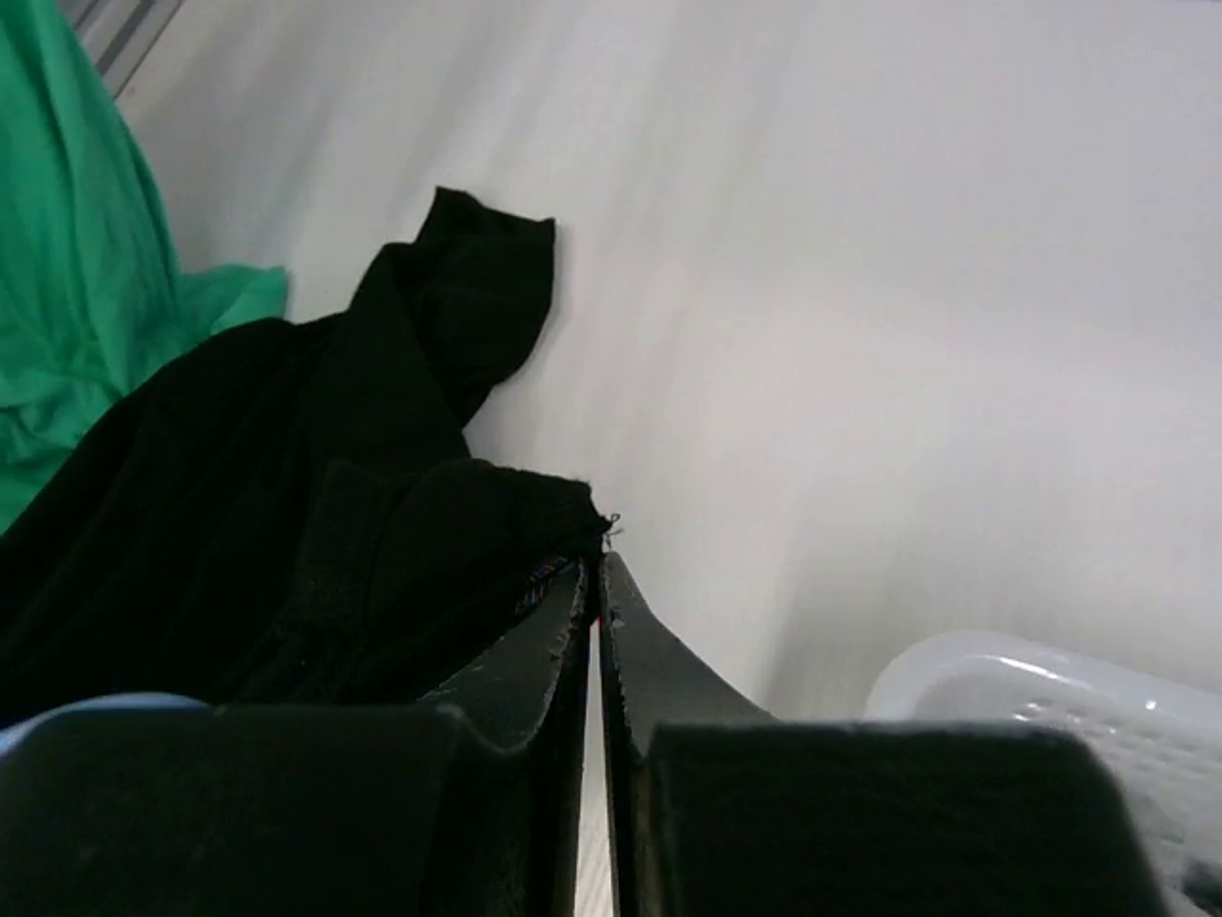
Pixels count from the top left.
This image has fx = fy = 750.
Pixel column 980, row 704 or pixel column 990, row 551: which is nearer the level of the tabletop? Pixel column 990, row 551
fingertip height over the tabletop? Approximately 22.3 cm
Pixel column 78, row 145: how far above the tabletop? Approximately 13.7 cm
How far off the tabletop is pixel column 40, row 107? Approximately 14.9 cm
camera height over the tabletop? Approximately 36.7 cm
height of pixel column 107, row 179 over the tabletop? Approximately 11.6 cm
